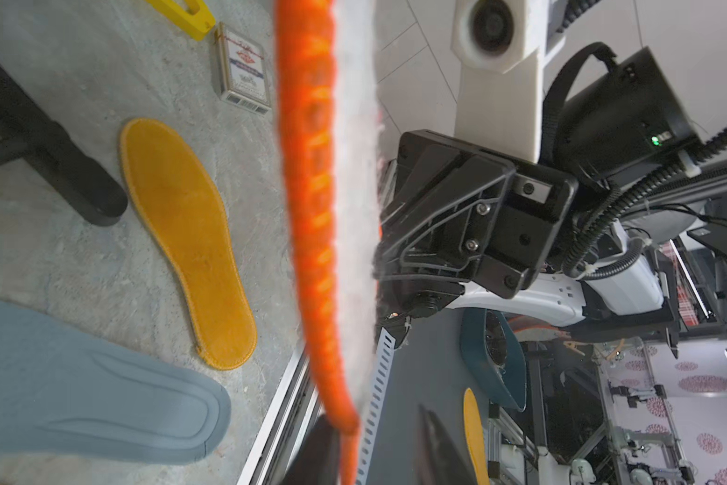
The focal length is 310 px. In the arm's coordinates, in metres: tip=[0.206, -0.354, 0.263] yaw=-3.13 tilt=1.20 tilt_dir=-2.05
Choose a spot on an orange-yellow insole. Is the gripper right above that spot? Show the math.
Orange-yellow insole: pixel (175, 196)
Spot straight below the gripper: (118, 424)
Error right in the picture ≈ -0.017 m (as if seen from straight overhead; perspective puts the point's pixel right of the landing spot)
Error up in the picture ≈ 0.182 m
Picture right, in the arm's axes = (cos(yaw), sin(yaw)) = (cos(-3.13), sin(-3.13)) = (-1.000, -0.012)
Picture up, in the arm's axes = (-sin(yaw), cos(yaw)) = (0.012, -1.000)
Move = error right × picture right + error up × picture up = -0.017 × (-1.000, -0.012) + 0.182 × (0.012, -1.000) = (0.019, -0.182) m
Target = tip + move = (0.206, -0.354) + (0.019, -0.182) = (0.225, -0.536) m
Distance to move = √(0.019² + (-0.182)²) = 0.183 m
Lined up (within 0.02 m)? 0.183 ≥ 0.02, so no
